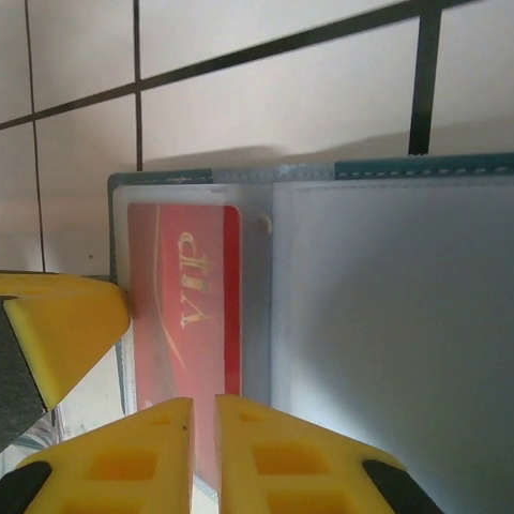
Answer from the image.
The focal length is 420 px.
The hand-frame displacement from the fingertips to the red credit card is 0.005 meters left, 0.021 meters up and 0.045 meters forward.
